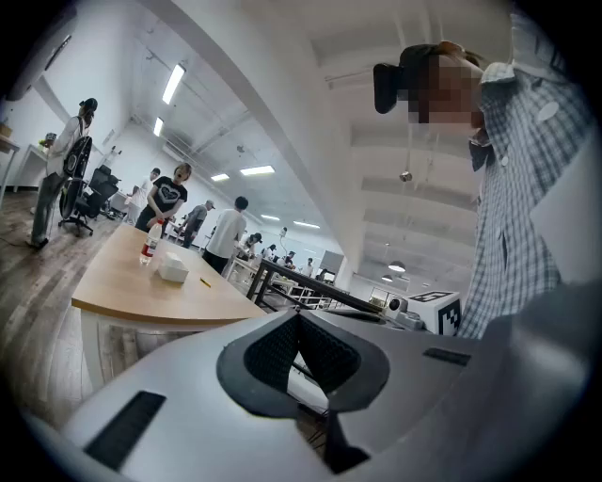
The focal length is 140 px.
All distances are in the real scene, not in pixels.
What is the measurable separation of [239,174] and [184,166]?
4.01 m

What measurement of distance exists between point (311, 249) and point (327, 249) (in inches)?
24.34

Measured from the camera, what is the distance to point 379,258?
18.772ft

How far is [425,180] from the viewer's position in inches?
87.84

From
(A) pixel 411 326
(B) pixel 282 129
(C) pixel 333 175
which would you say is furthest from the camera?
(C) pixel 333 175

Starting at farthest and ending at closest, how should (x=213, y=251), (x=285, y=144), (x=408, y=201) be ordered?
(x=408, y=201) → (x=213, y=251) → (x=285, y=144)

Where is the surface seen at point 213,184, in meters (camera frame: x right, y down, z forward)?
(-3.555, -2.313, 5.213)

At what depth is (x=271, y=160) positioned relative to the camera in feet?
11.60

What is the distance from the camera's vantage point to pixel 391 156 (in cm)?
216.7

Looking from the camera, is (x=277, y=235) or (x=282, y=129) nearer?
(x=282, y=129)

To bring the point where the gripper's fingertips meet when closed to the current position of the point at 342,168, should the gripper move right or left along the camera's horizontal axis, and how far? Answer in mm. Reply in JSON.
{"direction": "right", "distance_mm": 751}

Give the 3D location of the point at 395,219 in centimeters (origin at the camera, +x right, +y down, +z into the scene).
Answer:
(284.5, -60.3, 371.0)

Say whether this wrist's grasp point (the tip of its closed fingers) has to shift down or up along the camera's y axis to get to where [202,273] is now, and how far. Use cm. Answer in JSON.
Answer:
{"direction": "down", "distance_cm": 17.1}

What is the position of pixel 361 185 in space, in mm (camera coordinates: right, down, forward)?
(1567, -1363, 3269)

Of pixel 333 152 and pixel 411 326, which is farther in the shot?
pixel 333 152

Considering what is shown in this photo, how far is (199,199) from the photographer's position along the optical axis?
4.92 meters

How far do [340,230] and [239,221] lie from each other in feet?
6.66

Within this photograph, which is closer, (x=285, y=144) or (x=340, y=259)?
(x=285, y=144)

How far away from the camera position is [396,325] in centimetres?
13.5

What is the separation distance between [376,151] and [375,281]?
194.22 inches

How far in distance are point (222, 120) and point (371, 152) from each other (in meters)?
3.31

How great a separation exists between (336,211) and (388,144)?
5.011 ft

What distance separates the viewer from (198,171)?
4.51 meters

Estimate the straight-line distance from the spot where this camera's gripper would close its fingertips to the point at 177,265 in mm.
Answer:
684

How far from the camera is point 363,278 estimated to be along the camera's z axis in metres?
5.57

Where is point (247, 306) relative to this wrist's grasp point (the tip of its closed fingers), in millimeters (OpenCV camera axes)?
(-294, 317, 617)

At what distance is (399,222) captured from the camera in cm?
373.5
